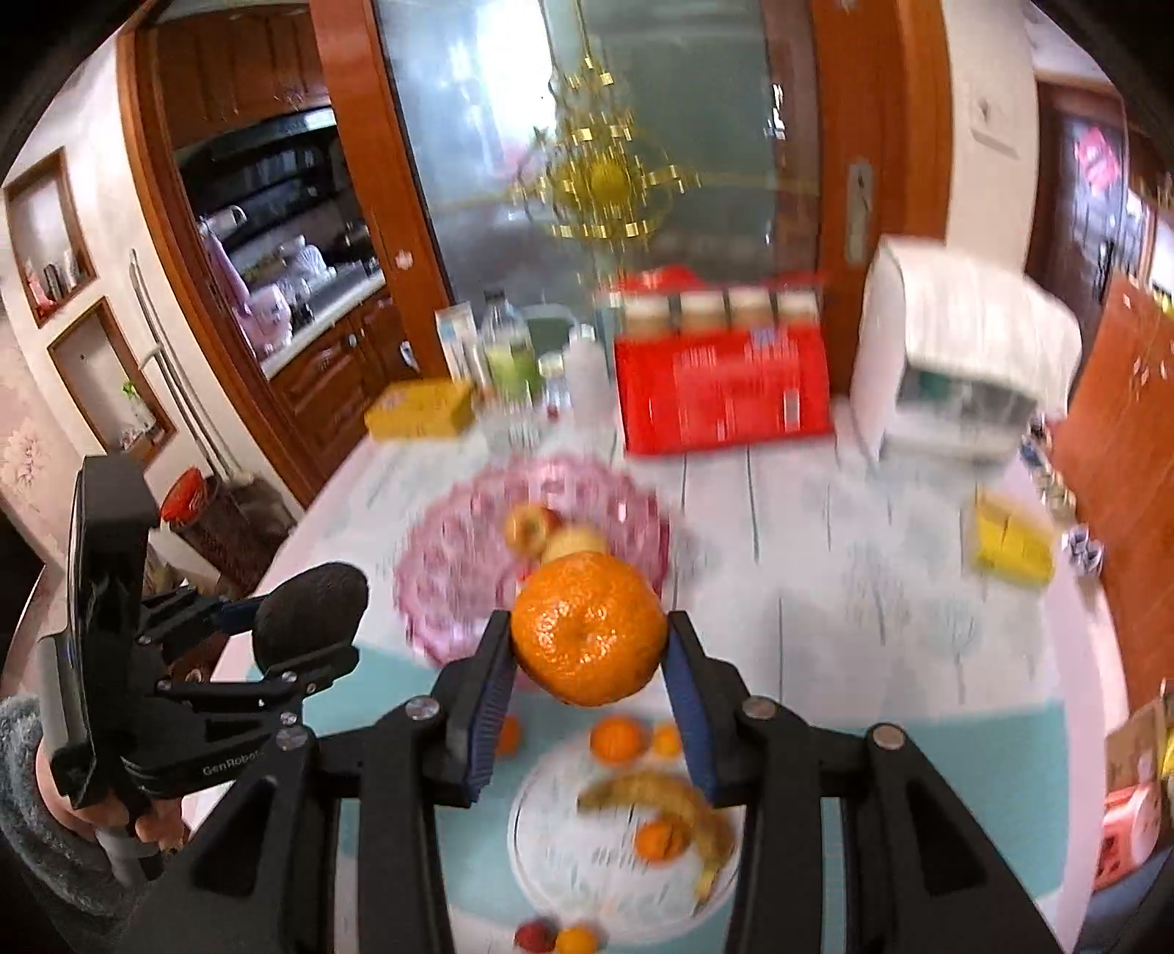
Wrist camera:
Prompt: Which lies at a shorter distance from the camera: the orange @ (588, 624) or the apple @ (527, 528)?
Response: orange

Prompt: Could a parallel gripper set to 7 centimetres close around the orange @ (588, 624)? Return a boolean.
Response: true

